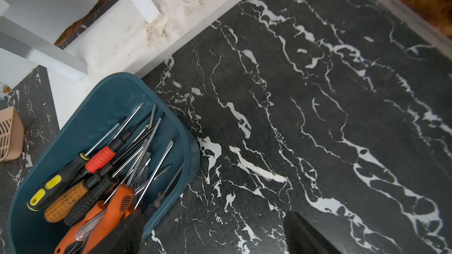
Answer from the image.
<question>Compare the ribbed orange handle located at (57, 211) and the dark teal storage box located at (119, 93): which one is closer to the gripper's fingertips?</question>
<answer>dark teal storage box</answer>
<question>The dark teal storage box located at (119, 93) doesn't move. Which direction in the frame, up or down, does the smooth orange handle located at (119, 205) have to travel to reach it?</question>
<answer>up</answer>
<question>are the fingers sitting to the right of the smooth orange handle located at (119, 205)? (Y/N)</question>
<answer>Y.</answer>
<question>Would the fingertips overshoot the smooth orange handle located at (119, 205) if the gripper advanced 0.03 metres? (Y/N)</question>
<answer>N.</answer>
